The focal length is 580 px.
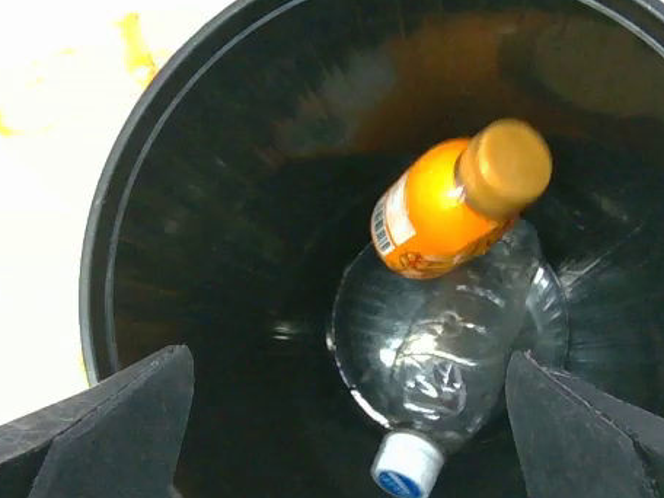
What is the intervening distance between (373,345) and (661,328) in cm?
18.2

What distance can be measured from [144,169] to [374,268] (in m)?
0.185

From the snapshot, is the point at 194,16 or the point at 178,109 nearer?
the point at 178,109

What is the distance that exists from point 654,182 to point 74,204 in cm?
48.7

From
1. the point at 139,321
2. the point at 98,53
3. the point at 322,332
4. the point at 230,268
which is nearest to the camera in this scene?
the point at 139,321

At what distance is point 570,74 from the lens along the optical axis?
0.234m

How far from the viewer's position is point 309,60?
0.831 ft

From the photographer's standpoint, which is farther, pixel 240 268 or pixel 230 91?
pixel 240 268

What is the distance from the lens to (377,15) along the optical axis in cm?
23.9

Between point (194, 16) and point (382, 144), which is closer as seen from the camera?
point (382, 144)

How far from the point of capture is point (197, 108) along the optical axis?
23.5 cm

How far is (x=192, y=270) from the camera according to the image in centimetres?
26.3

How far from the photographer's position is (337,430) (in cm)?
32.4

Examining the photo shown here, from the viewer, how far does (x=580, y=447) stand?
3.79 inches

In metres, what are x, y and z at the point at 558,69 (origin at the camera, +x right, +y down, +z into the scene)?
(0.094, -0.074, 0.236)

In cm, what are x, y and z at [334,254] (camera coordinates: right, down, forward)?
(0.2, 0.4, 37.8)

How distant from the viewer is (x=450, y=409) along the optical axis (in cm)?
32.5

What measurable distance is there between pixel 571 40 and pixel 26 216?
1.670 ft

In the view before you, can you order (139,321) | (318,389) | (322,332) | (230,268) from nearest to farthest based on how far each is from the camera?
1. (139,321)
2. (230,268)
3. (318,389)
4. (322,332)

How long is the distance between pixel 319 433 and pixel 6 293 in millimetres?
381

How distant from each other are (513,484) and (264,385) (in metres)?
0.134

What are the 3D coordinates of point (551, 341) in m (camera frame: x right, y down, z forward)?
(0.132, 0.056, 0.335)

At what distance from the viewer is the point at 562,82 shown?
0.790ft
